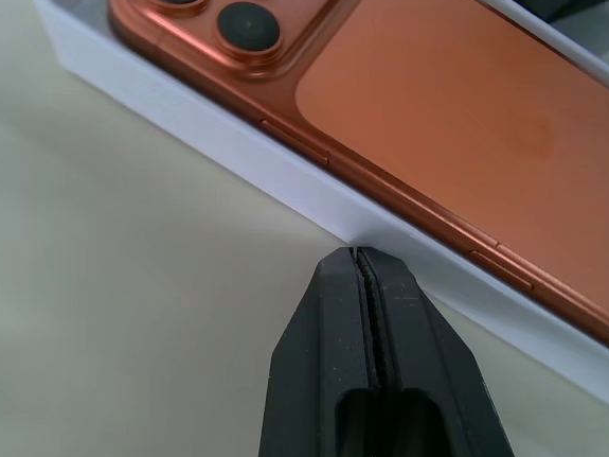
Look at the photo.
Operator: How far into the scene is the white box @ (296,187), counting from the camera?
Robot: 9.1 centimeters from the camera.
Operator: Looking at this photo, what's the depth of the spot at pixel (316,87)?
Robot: It's 8.7 centimeters away.
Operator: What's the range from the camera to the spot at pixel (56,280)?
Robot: Roughly 8.6 centimeters from the viewpoint.
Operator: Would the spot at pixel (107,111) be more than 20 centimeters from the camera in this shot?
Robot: no
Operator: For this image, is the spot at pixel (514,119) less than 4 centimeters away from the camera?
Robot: no
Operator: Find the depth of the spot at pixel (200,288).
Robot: 9.2 centimeters.
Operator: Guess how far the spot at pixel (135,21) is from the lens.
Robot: Approximately 8.2 centimeters.
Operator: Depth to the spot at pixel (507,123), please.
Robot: Roughly 9.7 centimeters from the viewpoint.
